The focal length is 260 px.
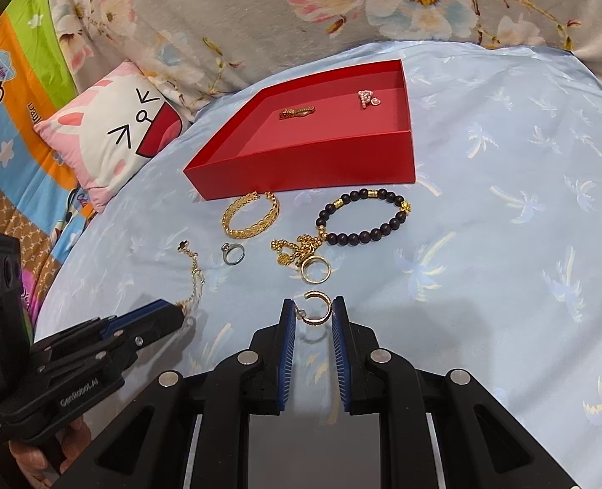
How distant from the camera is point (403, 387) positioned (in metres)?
0.062

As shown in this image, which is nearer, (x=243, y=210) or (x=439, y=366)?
(x=439, y=366)

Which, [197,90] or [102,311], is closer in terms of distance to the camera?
[102,311]

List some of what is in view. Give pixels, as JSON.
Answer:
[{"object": "gold hoop", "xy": [318, 308]}]

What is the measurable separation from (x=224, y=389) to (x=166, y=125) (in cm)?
73.7

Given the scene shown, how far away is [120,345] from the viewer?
0.106 metres

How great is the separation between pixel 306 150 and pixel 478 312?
17.2 cm

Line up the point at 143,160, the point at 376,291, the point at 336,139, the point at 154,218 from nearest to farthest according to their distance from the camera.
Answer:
1. the point at 376,291
2. the point at 336,139
3. the point at 154,218
4. the point at 143,160

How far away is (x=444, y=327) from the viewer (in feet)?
0.403

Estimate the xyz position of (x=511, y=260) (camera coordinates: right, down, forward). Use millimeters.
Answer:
(134, 11, 126)

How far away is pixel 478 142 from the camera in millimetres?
200

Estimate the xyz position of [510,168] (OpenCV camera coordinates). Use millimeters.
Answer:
(185, -68, 169)

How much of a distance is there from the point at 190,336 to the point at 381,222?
17.1 centimetres

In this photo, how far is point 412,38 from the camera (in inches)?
14.59

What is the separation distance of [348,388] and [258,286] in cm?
13.0

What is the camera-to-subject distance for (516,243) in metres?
0.131

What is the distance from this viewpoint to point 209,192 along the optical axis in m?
0.287

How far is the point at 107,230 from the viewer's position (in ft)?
1.310
